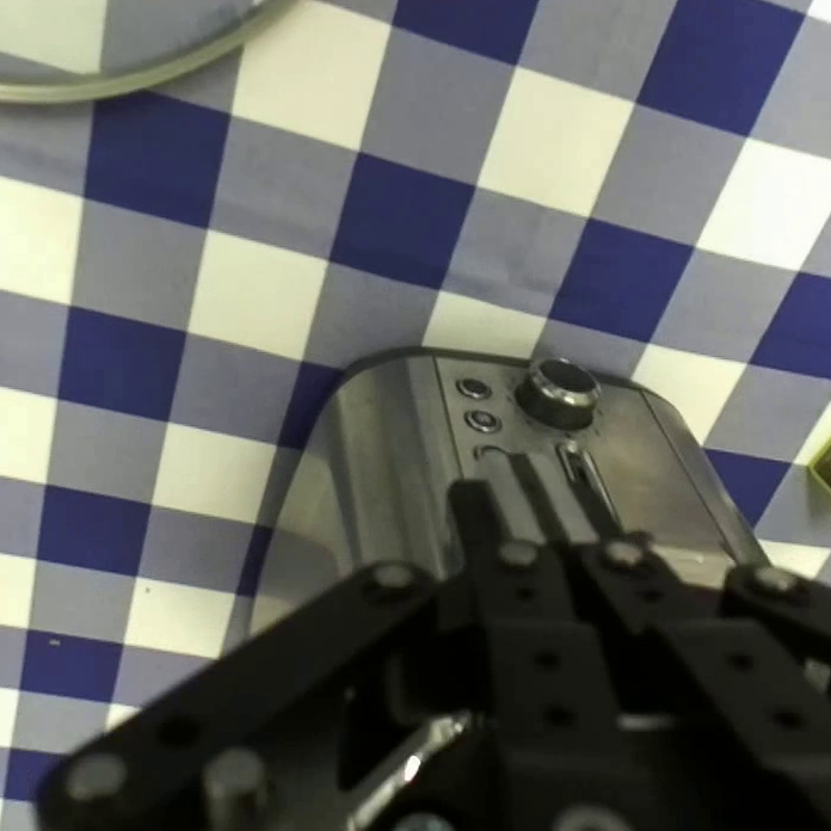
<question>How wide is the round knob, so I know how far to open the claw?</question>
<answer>2.5 cm</answer>
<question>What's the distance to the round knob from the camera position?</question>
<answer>29.1 cm</answer>
